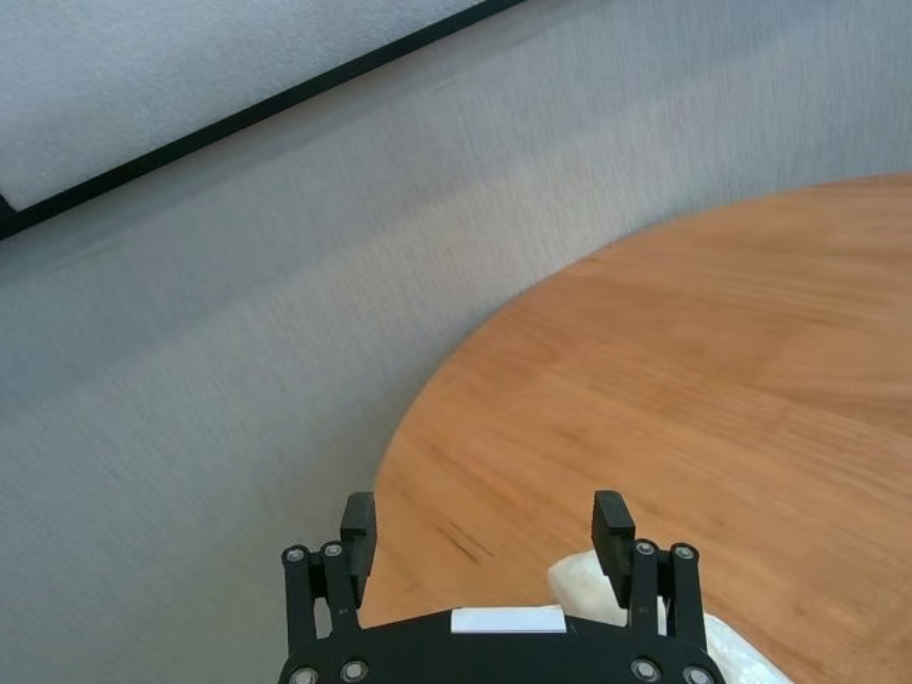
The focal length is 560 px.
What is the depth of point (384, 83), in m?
0.44
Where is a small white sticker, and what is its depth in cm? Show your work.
Position in the image: (508, 622)
Edges: (451, 619), (565, 619)
Size in pixels = 565 - 451 = 114 px
Physical size ≈ 2.2 cm
Distance from the camera = focal length · physical size / size in pixels = 560 · 2.2 / 114 = 10.8 cm
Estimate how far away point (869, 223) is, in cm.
43.7
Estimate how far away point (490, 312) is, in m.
0.56
